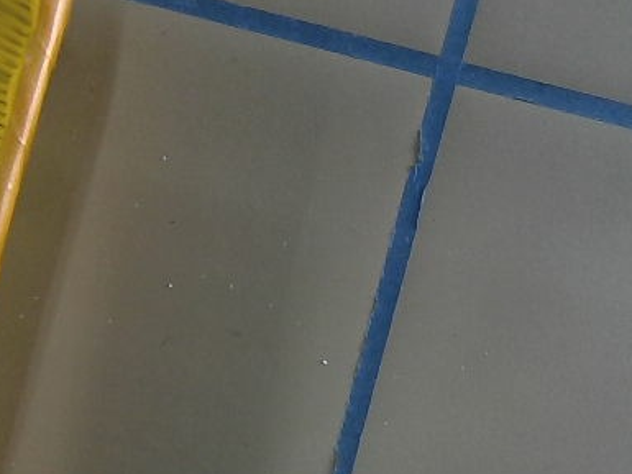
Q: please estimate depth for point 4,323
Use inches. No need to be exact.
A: roughly 14 in
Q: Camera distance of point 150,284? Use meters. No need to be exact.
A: roughly 0.35 m
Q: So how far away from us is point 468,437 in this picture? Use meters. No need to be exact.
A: roughly 0.33 m
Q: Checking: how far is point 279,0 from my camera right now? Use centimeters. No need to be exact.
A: roughly 34 cm
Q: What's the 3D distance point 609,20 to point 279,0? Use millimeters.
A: roughly 144 mm
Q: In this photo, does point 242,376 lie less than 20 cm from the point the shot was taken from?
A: no
